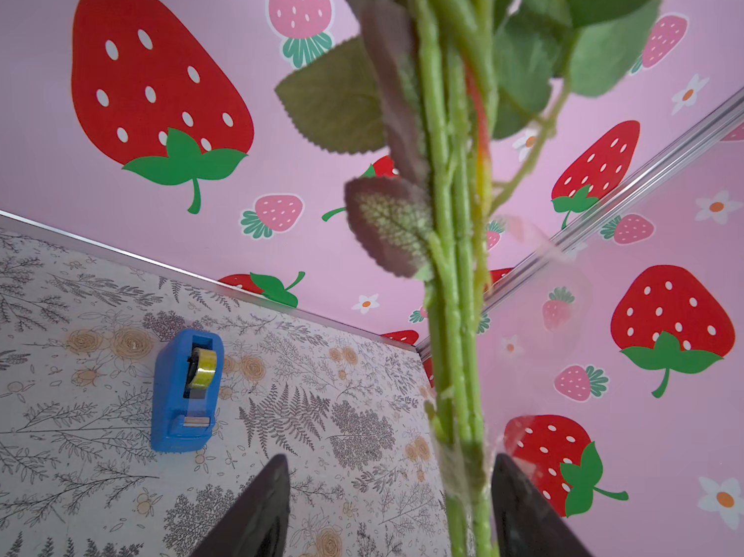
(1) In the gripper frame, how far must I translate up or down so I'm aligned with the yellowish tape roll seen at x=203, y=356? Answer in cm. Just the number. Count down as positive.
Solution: +15.0
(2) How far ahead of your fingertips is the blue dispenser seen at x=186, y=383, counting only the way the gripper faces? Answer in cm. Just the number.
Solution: 20.9
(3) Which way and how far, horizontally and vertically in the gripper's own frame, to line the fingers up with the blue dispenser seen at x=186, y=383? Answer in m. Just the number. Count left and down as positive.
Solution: +0.223, +0.167
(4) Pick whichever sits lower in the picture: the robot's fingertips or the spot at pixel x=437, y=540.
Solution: the spot at pixel x=437, y=540
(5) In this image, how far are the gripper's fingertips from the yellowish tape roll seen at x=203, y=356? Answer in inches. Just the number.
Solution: 13.6
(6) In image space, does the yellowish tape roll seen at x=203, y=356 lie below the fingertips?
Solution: no
